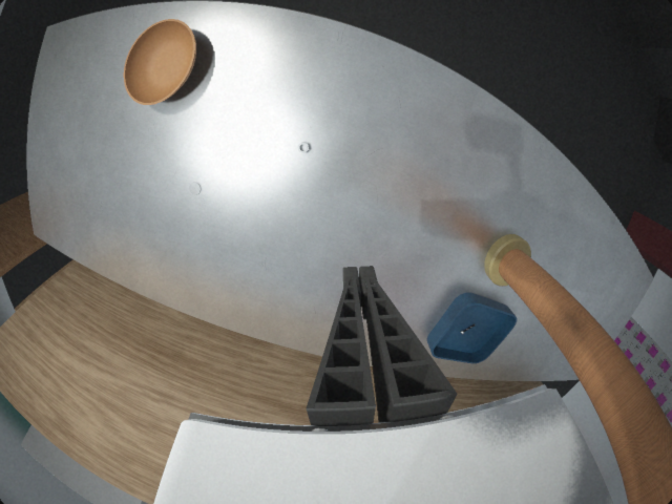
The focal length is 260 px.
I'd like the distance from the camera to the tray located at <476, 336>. ~44.8 centimeters
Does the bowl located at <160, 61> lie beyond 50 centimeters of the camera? no
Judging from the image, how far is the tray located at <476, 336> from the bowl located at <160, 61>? ~71.1 centimeters
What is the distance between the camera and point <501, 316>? ~42.8 centimeters
